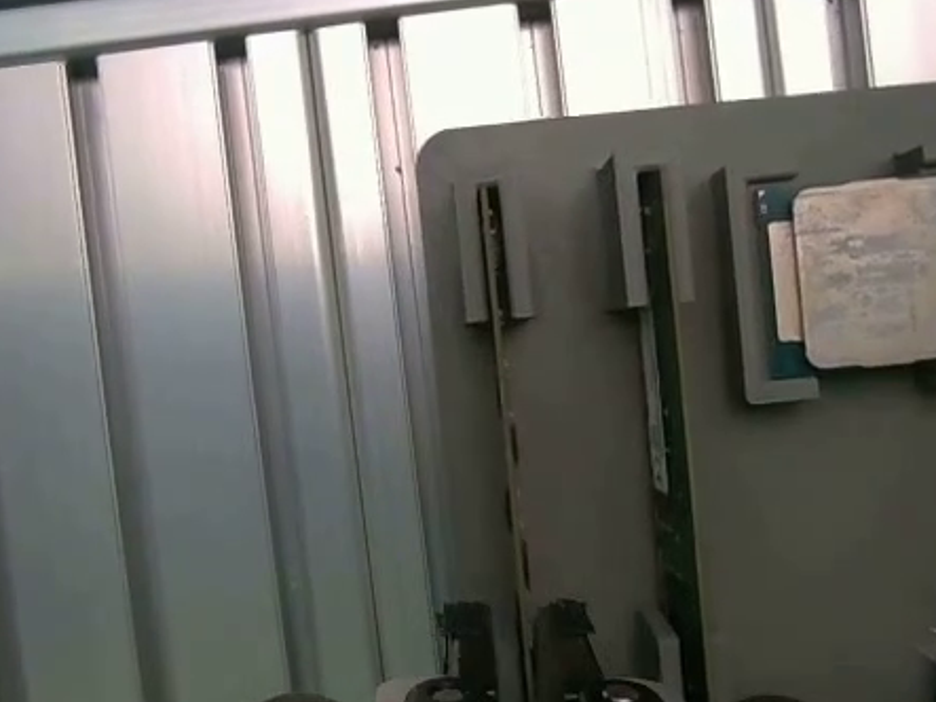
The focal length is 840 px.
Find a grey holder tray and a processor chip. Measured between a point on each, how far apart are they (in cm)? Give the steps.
Grey holder tray: at (841, 527), depth ≈ 20.9 cm
Processor chip: at (873, 273), depth ≈ 19.4 cm
Difference across the image ≈ 6.3 cm
Depth difference = 20.9 − 19.4 = 1.5 cm
Distance = √(difference across the image² + depth difference²) = √(6.3² + 1.5²) = 6.5 cm
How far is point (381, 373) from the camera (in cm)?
21.9
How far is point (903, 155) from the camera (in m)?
0.20
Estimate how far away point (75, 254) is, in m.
0.22
